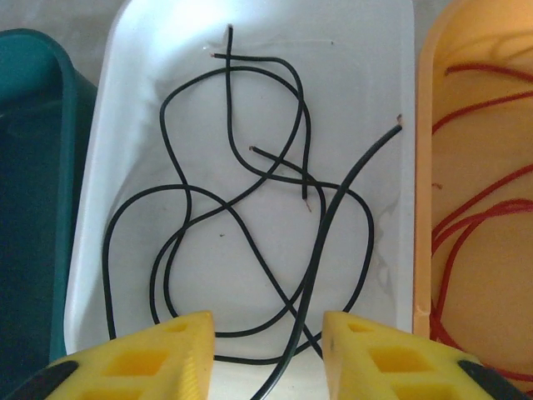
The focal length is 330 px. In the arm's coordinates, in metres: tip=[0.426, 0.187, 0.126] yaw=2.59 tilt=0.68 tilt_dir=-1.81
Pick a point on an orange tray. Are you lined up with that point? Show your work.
Orange tray: at (483, 150)
Spot straight below the gripper: (311, 295)
Gap right in the image: about 0.104 m
Gap up in the image: about 0.084 m
Image right, in the arm's axes = (cos(yaw), sin(yaw)) = (cos(2.59), sin(2.59)) = (-0.852, 0.524)
Image up, in the arm's axes = (-sin(yaw), cos(yaw)) = (-0.524, -0.852)
Move = gap right * image right + gap up * image up = 0.104 * (-0.852, 0.524) + 0.084 * (-0.524, -0.852) = (-0.133, -0.017) m
Target = tip + move = (0.426, 0.187) + (-0.133, -0.017) = (0.293, 0.170) m
Length of the move = sqrt((-0.133)^2 + (-0.017)^2) = 0.134 m
Lined up (within 0.02 m)? 0.134 >= 0.02, so no
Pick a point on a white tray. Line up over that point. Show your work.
White tray: at (366, 67)
Spot straight below the gripper: (311, 295)
Gap right in the image: about 0.041 m
Gap up in the image: about 0.141 m
Image right, in the arm's axes = (cos(yaw), sin(yaw)) = (cos(2.59), sin(2.59)) = (-0.852, 0.524)
Image up, in the arm's axes = (-sin(yaw), cos(yaw)) = (-0.524, -0.852)
Move = gap right * image right + gap up * image up = 0.041 * (-0.852, 0.524) + 0.141 * (-0.524, -0.852) = (-0.109, -0.099) m
Target = tip + move = (0.426, 0.187) + (-0.109, -0.099) = (0.317, 0.088) m
Length of the move = sqrt((-0.109)^2 + (-0.099)^2) = 0.147 m
Lined up already (within 0.02 m)? 0.147 >= 0.02, so no
